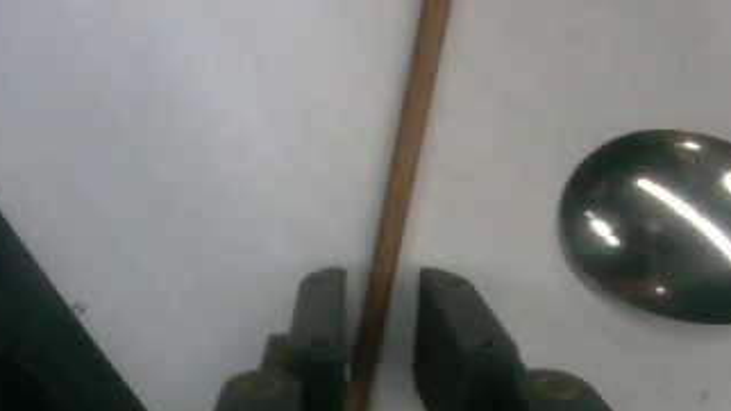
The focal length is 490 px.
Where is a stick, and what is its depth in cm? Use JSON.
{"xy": [414, 103], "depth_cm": 10.3}
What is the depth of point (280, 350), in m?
0.081
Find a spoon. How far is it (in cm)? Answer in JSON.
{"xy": [691, 221], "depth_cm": 10.3}
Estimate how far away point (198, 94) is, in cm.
10.8
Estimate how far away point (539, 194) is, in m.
0.106
